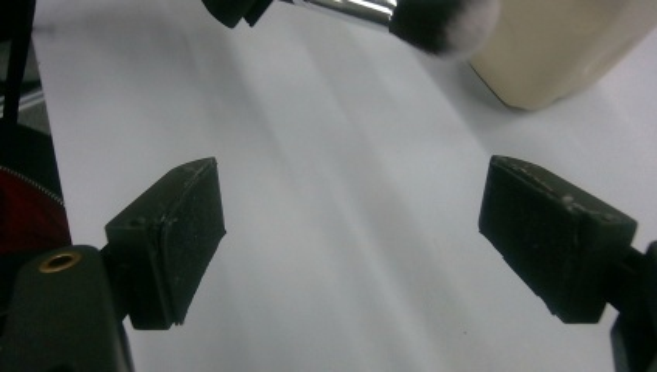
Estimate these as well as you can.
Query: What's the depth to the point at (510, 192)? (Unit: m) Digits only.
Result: 0.090
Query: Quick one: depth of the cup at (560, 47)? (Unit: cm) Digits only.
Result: 17.3
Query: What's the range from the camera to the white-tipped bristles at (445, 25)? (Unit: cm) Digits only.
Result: 11.7
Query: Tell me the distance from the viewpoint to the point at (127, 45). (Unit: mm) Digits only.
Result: 276
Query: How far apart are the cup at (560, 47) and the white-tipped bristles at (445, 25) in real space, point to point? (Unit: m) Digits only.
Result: 0.098
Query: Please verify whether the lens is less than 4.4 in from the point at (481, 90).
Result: No
